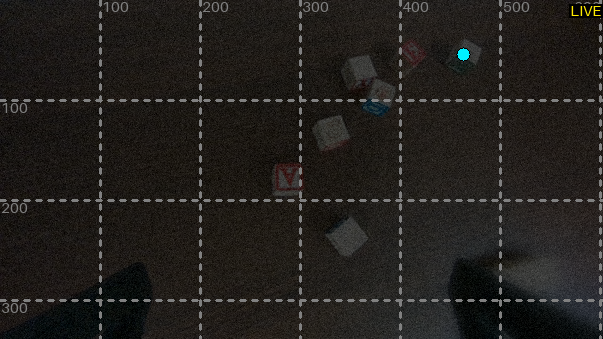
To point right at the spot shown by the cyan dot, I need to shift 223 millimeters to the right and 31 millimeters up.
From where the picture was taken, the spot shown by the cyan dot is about 421 millimeters away.
